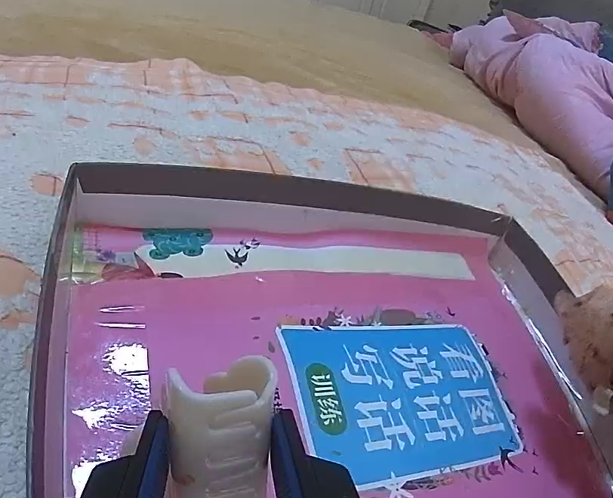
The bow seen at (592, 340): less than 40 centimeters from camera? -> Yes.
Tell which is farther away: the surface at (426, 118) or the surface at (323, 434). Reply in plain English. -> The surface at (426, 118) is further away.
Who is nearer to the camera, the surface at (497, 175) or the surface at (275, 253)? Reply in plain English. -> It's the surface at (275, 253).
Work out whether the surface at (352, 163) or the shallow box seen at (278, 188) is the more distant one. Reply in plain English. -> The surface at (352, 163).
Q: distance between the bow seen at (592, 340) and the shallow box seen at (278, 188), in centimeters? Reply in plain English. -> 18.6 centimeters
Of the surface at (487, 41) and the surface at (290, 305), which one is farther from the camera? Reply in plain English. -> The surface at (487, 41), I'd say.
